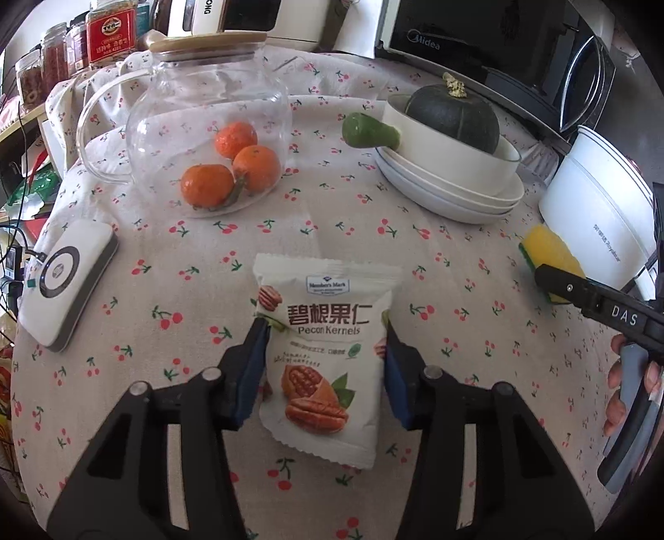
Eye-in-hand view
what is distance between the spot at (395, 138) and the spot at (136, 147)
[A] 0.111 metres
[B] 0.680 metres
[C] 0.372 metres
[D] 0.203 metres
D
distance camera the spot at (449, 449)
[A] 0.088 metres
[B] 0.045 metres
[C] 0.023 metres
B
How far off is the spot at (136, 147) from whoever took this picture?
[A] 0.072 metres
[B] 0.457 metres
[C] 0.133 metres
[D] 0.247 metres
C
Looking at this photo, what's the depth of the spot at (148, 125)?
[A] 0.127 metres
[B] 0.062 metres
A
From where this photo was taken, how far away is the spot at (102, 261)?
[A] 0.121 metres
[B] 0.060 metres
A
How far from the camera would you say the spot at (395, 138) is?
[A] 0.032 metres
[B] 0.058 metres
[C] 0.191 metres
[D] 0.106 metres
C
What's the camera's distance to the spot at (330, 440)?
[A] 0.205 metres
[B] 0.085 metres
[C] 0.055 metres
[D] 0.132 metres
B
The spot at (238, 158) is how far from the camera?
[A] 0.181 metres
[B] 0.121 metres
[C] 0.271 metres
A
